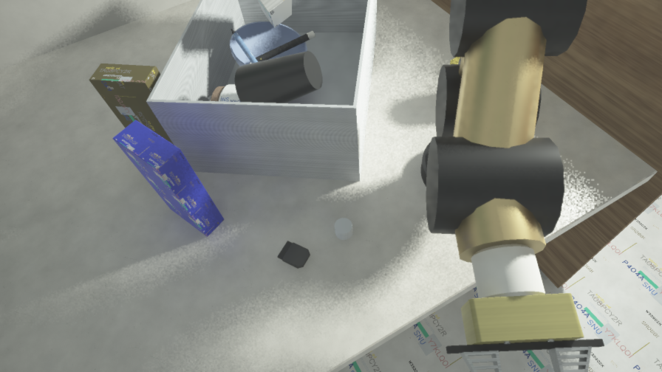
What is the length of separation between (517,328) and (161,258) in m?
0.51

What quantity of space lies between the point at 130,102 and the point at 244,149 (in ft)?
0.63

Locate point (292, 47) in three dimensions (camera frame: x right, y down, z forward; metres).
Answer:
(-0.074, -0.264, 0.767)

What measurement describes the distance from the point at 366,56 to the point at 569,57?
18.00 inches

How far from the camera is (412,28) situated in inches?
34.81

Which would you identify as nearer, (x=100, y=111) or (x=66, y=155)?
(x=66, y=155)

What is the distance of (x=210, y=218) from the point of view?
620 millimetres

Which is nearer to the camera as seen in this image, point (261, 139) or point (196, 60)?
point (261, 139)

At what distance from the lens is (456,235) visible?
388 mm

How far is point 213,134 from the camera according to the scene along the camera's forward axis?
0.62m

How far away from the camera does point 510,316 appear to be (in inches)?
13.03

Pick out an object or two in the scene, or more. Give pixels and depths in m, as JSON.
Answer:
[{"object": "cup", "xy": [278, 79], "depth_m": 0.575}, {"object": "marker", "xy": [286, 46], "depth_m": 0.761}, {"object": "box", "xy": [170, 176], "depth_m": 0.509}, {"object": "plug", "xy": [294, 255], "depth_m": 0.595}]

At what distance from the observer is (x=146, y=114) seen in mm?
646

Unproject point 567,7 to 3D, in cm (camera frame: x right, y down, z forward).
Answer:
(22.0, -16.7, 37.4)

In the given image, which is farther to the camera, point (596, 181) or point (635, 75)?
point (635, 75)

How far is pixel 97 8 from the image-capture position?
939 mm

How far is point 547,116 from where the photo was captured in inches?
27.97

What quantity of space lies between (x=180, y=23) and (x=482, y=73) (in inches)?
32.45
